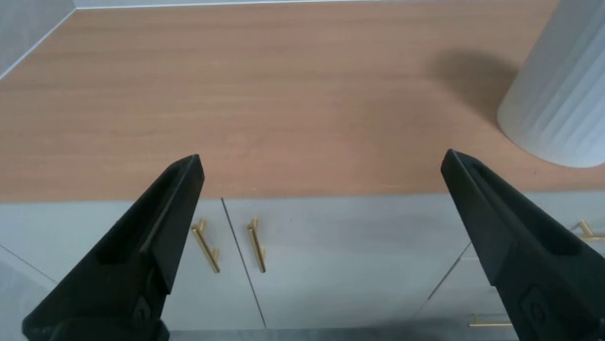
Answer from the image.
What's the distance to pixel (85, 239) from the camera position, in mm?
502mm, roughly.
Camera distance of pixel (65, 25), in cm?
I'd estimate 73cm.
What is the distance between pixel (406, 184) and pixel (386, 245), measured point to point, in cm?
Somewhere around 18cm.
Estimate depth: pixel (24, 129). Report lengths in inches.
19in or so.
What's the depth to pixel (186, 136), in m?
Its depth is about 0.47m.
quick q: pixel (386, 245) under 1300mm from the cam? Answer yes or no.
yes
